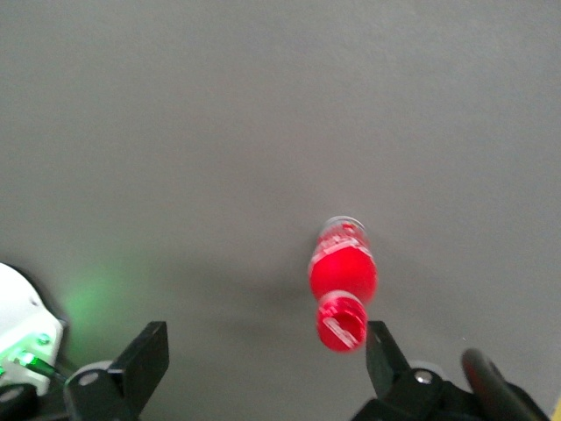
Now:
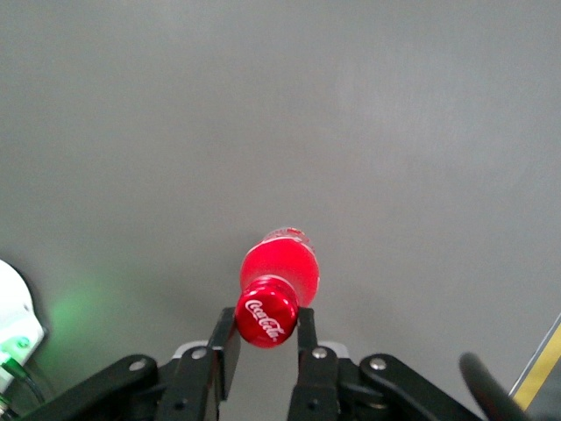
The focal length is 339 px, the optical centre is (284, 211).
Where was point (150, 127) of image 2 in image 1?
[95, 58]
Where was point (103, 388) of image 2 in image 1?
on the gripper
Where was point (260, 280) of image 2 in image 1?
moved
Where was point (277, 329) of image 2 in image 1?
moved
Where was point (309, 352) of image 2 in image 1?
on the gripper
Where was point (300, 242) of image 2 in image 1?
moved
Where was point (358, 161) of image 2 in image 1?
[343, 13]
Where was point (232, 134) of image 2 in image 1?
[187, 33]
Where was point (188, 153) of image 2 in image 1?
[146, 73]
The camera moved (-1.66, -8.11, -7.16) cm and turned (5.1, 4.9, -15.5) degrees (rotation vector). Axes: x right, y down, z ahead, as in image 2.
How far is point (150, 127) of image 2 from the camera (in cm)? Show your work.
Match in image 1: (95, 58)
Lens distortion: small
With the camera's turn undone = (95, 58) rotated by (-5.1, -4.9, 15.5) degrees = (110, 38)
Disparity in y = 38 - 127 = -89 px
Pixels from centre = 38 - 211 = -173 px
Depth = (focal length · move down - pixels from centre · move ahead) / disparity = (339 · (-8.11) - (-173) · (-7.16)) / (-89) = (-2749.29 - 1238.68) / (-89) = -3987.97 / (-89) = 44.8 cm
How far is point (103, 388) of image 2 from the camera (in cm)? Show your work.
Match in image 1: it moves with the camera, so can't triangulate
Depth ≈ 9.4 cm
